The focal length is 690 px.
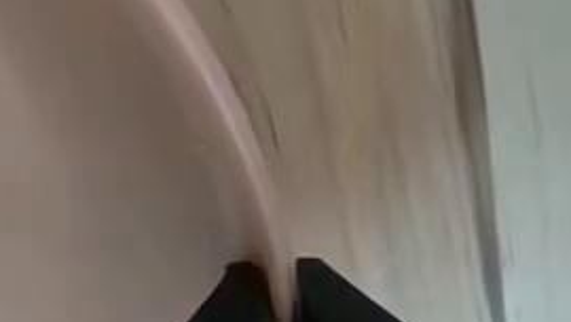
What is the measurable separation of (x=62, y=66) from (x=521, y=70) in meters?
0.073

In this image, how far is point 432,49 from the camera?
109mm

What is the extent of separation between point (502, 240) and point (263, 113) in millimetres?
48

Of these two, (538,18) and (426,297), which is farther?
(426,297)

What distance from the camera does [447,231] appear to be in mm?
125

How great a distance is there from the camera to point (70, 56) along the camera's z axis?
10.9 cm

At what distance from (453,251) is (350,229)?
19mm

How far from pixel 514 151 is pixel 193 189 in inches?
2.09

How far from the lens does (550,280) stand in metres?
0.128

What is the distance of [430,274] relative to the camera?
12.9 cm

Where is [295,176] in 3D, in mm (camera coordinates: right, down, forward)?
(1, 3, 121)

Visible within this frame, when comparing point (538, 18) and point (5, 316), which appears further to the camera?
point (5, 316)

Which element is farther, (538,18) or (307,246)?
(307,246)

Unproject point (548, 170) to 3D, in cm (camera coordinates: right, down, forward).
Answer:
(4.3, 0.2, 11.8)

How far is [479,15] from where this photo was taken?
10.6 centimetres

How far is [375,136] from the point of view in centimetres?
11.6

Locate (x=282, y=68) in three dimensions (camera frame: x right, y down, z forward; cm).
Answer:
(-0.1, -1.5, 11.2)

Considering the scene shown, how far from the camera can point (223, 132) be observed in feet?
0.351

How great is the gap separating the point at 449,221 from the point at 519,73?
2.8 centimetres

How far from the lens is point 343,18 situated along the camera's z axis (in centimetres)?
10.7
